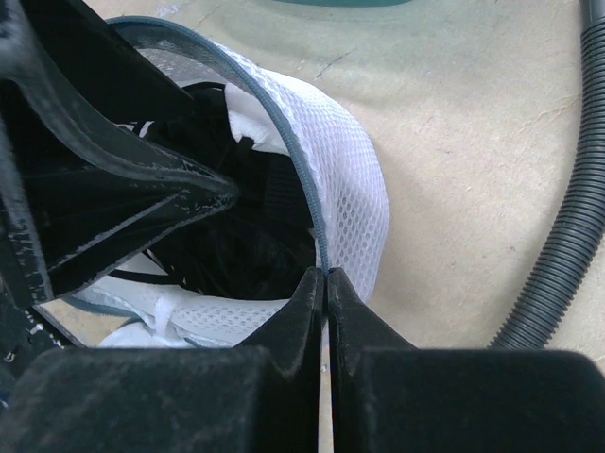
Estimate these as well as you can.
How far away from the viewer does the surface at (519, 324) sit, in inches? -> 8.3 in
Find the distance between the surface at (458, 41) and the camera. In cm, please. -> 26.2 cm
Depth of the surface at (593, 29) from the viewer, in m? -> 0.223 m
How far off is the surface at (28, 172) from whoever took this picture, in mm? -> 104 mm
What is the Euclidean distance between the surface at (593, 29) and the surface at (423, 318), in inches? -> 7.6 in
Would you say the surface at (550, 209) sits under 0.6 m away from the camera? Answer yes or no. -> yes
